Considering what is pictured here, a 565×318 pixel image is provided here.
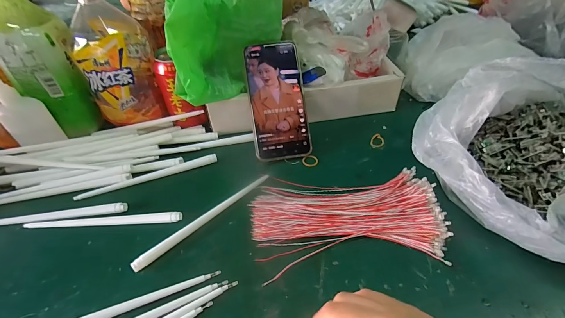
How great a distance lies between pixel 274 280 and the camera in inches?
11.11

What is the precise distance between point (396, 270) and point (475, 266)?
3.00 inches

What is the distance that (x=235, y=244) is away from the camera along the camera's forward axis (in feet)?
1.023

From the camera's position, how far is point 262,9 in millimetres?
347

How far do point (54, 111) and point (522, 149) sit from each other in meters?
0.643

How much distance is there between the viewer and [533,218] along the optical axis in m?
0.278

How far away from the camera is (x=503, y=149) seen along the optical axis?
1.247 feet

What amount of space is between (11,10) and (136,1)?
151 mm

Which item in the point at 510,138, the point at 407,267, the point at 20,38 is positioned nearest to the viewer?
the point at 407,267

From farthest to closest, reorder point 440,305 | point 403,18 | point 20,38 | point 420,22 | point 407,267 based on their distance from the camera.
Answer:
point 420,22
point 403,18
point 20,38
point 407,267
point 440,305

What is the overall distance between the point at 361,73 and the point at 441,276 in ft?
1.061

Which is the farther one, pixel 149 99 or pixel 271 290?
pixel 149 99

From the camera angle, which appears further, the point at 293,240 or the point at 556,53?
the point at 556,53

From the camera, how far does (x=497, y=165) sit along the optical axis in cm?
36.8

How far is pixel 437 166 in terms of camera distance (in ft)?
1.107

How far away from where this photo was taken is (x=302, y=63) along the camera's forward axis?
42.5 centimetres

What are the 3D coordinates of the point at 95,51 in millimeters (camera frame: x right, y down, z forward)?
(-242, -139, 373)

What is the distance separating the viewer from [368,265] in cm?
29.1

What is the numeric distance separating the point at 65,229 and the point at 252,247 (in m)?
0.224

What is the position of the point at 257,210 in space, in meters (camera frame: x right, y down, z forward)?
(-0.028, 0.057, 0.316)

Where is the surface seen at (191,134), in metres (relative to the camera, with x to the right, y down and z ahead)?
(-0.139, -0.037, 0.440)

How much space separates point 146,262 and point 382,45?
0.458 m

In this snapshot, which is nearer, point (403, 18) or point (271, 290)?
point (271, 290)
